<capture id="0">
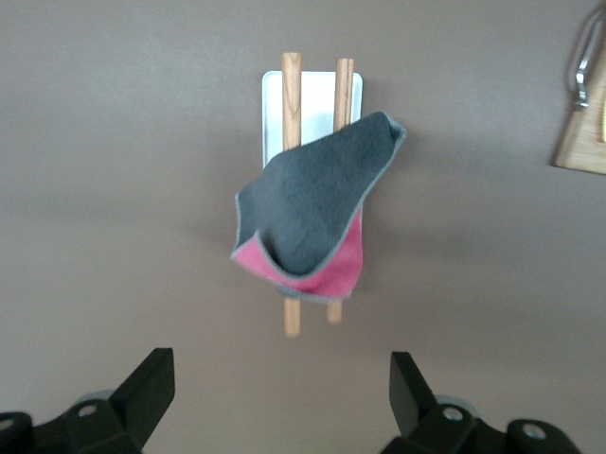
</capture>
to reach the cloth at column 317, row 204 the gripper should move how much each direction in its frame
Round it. Estimate: 2 cm to the right, 7 cm up and 14 cm forward.
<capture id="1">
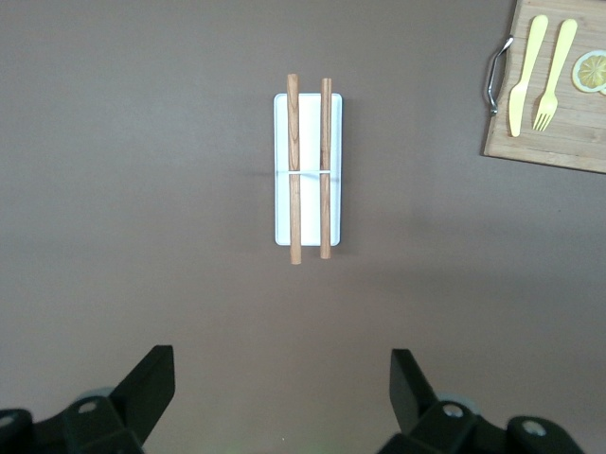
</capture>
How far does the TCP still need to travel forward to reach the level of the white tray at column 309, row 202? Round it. 44 cm forward.
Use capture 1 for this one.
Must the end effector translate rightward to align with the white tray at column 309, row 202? yes
